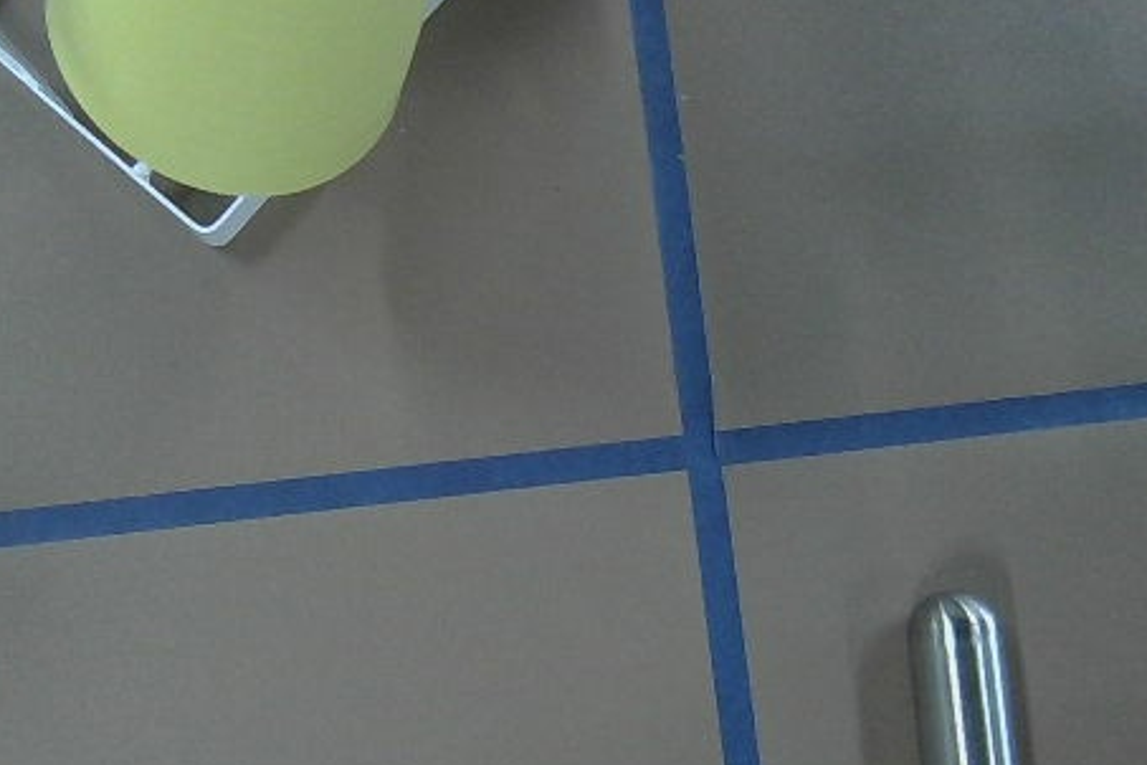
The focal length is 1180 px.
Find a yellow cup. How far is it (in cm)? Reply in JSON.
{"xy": [231, 26], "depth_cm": 20.0}
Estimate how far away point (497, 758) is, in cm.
32.4
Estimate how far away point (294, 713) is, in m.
0.32
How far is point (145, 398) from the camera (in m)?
0.33
